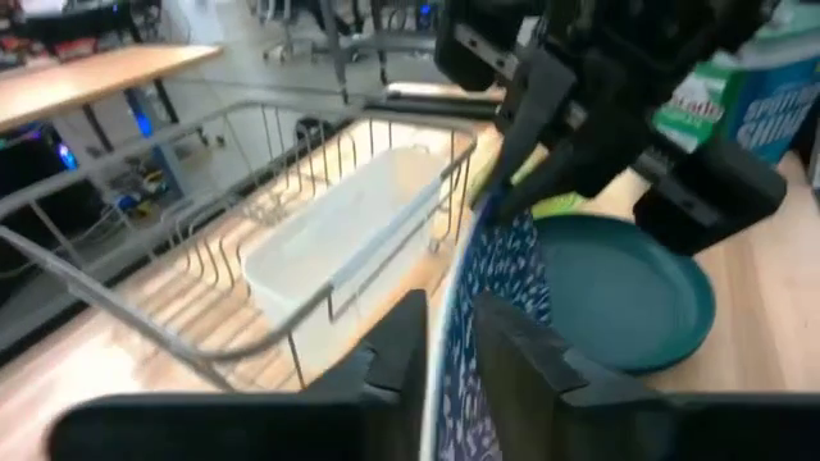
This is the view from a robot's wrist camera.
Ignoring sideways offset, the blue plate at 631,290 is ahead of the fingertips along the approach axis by 256 millimetres.
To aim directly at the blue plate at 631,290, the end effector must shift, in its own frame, down.
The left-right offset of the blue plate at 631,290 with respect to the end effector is 196 millimetres to the right.
